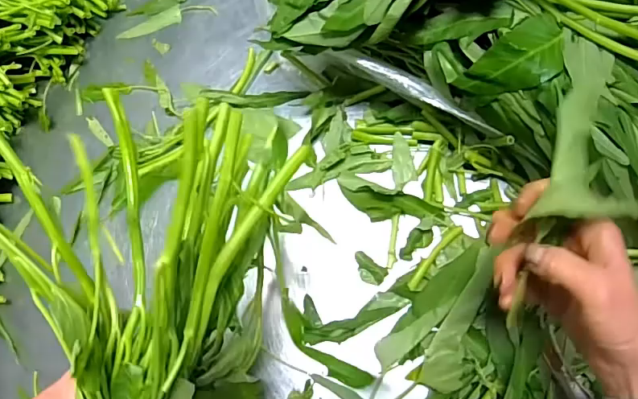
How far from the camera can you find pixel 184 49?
0.545 meters

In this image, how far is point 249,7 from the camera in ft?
1.810

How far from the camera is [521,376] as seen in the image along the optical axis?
360mm

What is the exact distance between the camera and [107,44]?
1.897 feet

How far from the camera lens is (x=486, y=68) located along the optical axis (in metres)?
0.348

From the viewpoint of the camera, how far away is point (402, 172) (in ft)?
1.531

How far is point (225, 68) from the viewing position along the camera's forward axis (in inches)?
20.83

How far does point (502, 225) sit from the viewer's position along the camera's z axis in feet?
0.892
